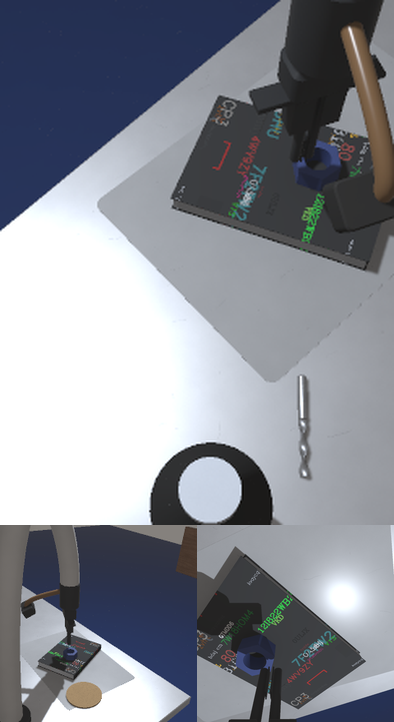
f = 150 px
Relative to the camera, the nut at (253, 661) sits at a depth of 17.8 cm.
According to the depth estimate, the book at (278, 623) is 16.6 cm from the camera.
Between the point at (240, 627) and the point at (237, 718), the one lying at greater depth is the point at (237, 718).
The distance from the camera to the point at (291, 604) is 15.6 cm.
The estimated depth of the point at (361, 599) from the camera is 17.8 cm.
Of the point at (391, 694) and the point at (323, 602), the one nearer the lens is the point at (323, 602).
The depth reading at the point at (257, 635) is 17.0 cm.
